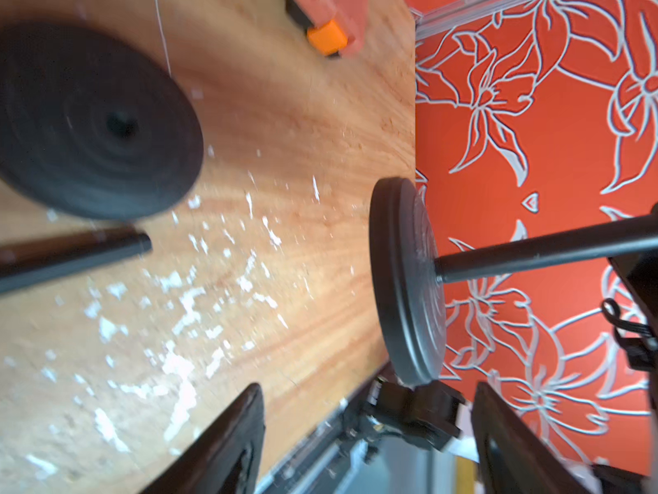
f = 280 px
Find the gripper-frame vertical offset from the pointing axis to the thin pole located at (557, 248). Move 21 mm up.
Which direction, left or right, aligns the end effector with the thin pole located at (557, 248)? Going by the photo, right.
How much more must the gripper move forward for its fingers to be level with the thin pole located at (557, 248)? 60 mm along the approach axis.
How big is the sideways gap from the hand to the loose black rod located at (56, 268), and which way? 171 mm left, approximately.
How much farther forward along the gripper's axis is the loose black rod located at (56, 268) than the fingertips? Still 67 mm.
